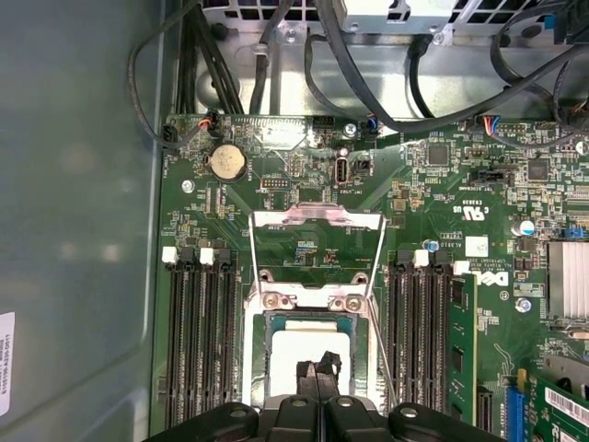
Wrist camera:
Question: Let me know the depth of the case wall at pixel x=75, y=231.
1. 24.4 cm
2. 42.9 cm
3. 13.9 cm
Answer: 3.

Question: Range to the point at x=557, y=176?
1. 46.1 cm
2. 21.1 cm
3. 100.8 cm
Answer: 2.

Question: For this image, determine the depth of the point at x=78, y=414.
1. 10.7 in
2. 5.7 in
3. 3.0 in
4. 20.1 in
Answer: 2.

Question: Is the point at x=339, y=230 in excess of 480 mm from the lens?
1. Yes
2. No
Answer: 2.

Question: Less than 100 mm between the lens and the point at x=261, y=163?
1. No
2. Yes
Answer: 1.

